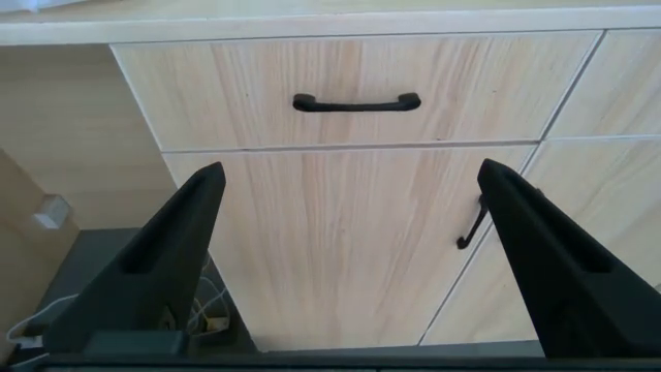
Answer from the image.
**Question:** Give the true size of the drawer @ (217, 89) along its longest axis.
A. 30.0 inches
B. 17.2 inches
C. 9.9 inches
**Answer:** B.

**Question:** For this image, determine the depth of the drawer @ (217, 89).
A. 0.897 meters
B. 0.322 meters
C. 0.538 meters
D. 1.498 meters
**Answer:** B.

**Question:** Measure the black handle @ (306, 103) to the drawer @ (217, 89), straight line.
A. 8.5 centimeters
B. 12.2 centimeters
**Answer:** A.

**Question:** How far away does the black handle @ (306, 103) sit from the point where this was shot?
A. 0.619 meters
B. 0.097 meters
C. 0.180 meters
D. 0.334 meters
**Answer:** D.

